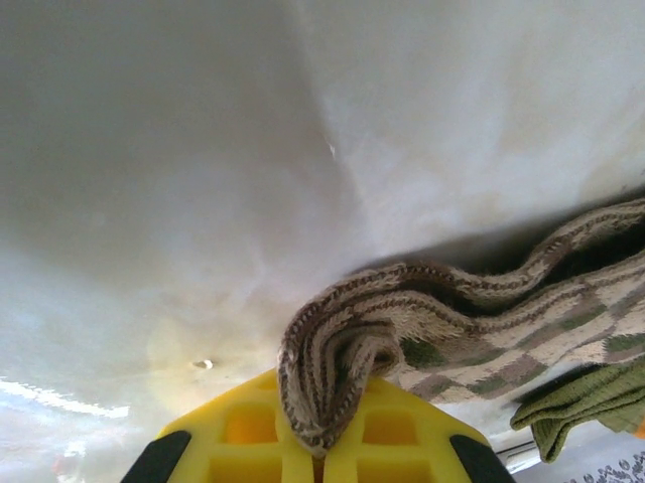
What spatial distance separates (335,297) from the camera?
0.254 feet

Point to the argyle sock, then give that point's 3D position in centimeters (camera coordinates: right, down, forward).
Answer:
(403, 322), at (1.9, 1.7, 8.6)

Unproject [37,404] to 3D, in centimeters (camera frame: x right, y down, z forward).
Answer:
(-5.8, 3.3, 8.2)

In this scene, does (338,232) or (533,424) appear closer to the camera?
(338,232)

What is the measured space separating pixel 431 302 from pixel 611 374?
171mm

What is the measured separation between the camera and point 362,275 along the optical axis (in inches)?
3.10

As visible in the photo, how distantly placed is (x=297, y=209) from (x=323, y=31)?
2.7cm

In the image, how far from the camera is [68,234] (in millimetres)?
54

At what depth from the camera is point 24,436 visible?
0.091 m

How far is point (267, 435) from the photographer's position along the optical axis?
0.238 ft

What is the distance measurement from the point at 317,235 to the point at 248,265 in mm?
13

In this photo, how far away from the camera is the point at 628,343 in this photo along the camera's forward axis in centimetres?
13.3

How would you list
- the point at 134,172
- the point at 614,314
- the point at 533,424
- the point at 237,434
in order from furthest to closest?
the point at 533,424 > the point at 614,314 > the point at 237,434 > the point at 134,172

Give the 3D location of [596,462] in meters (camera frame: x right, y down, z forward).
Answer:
(0.468, 0.363, 0.655)

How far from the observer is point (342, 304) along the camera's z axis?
79 millimetres

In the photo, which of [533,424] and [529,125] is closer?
[529,125]

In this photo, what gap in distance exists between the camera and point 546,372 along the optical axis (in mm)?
187

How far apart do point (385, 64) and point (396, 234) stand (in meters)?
0.034
